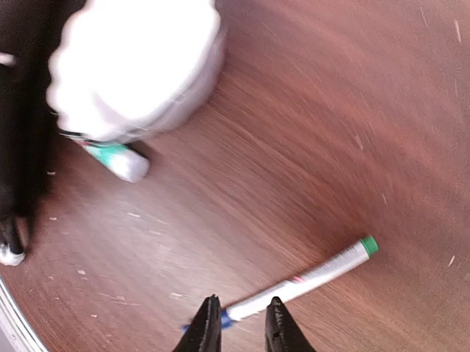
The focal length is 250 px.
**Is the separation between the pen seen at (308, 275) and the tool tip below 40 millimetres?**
no

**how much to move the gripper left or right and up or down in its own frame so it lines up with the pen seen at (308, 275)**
right: 40 millimetres, down: 23 millimetres

